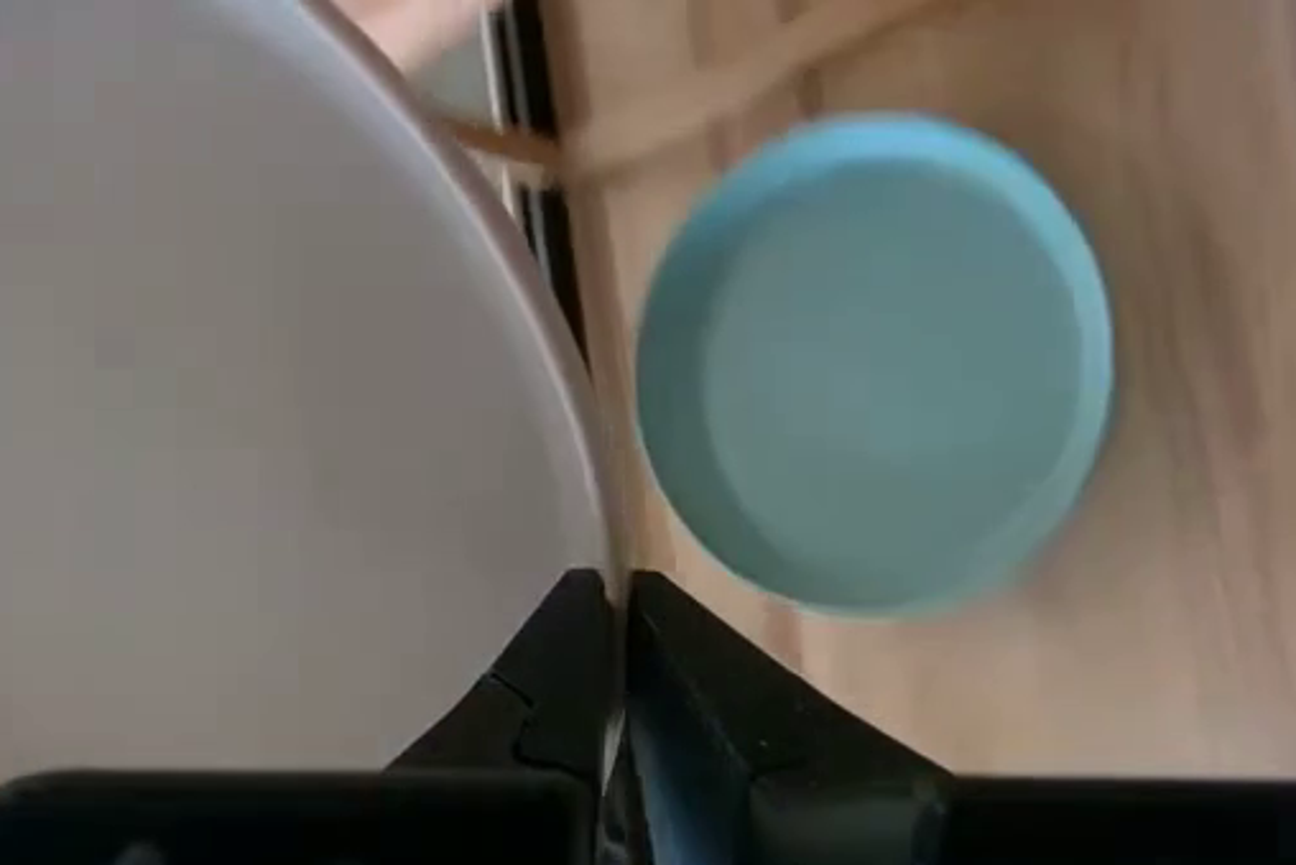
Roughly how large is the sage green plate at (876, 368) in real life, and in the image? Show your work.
Actual span ≈ 18.3 cm
Edge pixels: (875, 116), (875, 613)
Span in pixels = 613 - 116 = 497 px
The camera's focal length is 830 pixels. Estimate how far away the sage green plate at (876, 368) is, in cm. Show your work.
Distance = focal length · actual span / span in pixels = 830 · 18.3 / 497 = 30.6 cm
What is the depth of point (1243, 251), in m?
0.240
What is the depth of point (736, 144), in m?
0.355
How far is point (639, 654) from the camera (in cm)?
9.0
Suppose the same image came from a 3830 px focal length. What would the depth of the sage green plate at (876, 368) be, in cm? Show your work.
Distance = focal length · actual span / span in pixels = 3830 · 18.3 / 497 = 141.0 cm
